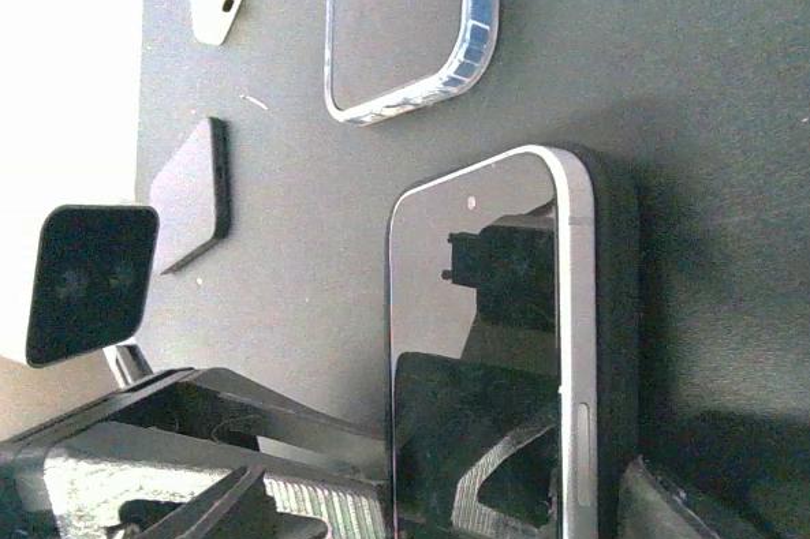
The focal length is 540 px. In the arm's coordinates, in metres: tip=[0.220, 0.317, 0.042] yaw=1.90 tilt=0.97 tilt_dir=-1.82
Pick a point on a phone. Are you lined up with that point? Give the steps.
Phone: at (514, 249)
Where the gripper would land if lowered straight down: (504, 476)
Error right in the picture ~ 0.003 m
Error up in the picture ~ 0.044 m
Picture right, in the arm's axes = (cos(yaw), sin(yaw)) = (cos(1.90), sin(1.90)) = (-0.323, 0.946)
Picture up, in the arm's axes = (-sin(yaw), cos(yaw)) = (-0.946, -0.323)
Move = error right * picture right + error up * picture up = 0.003 * (-0.323, 0.946) + 0.044 * (-0.946, -0.323) = (-0.043, -0.011) m
New position = tip + move = (0.220, 0.317) + (-0.043, -0.011) = (0.177, 0.306) m
Distance to move = sqrt((-0.043)**2 + (-0.011)**2) = 0.044 m
Lined up (within 0.02 m)? 0.044 >= 0.02, so no
